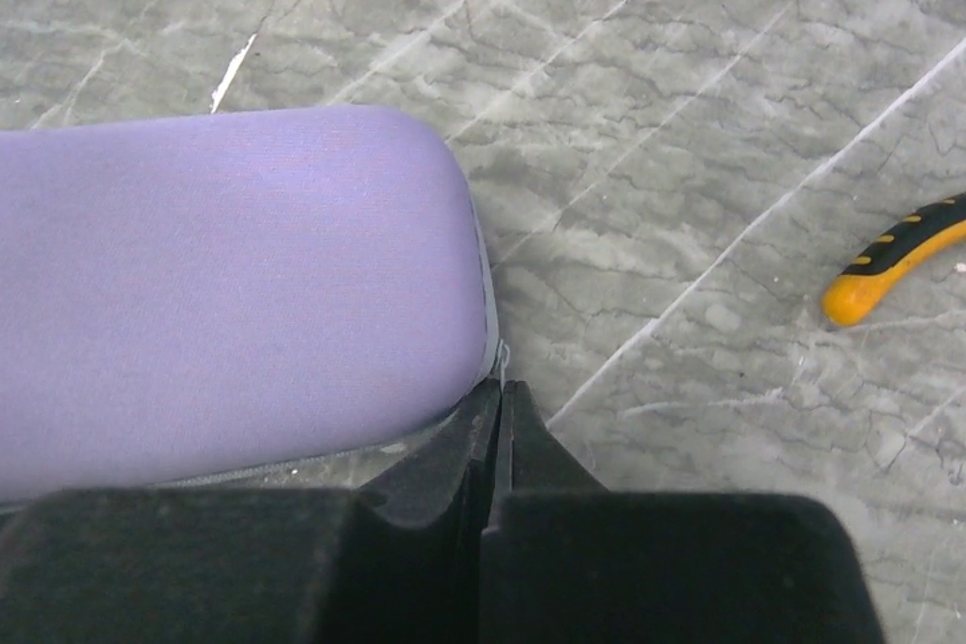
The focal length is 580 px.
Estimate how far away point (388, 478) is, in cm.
8.3
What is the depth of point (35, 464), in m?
0.108
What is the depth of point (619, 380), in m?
0.161
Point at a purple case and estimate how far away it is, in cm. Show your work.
Location: (220, 305)
Endpoints: (200, 117), (226, 472)
Apparent size = √((226 - 200)² + (472 - 117)²) = 356 px
True size ≈ 7.9 cm
Depth = focal length × true size / apparent size = 580 × 7.9 / 356 = 12.9 cm
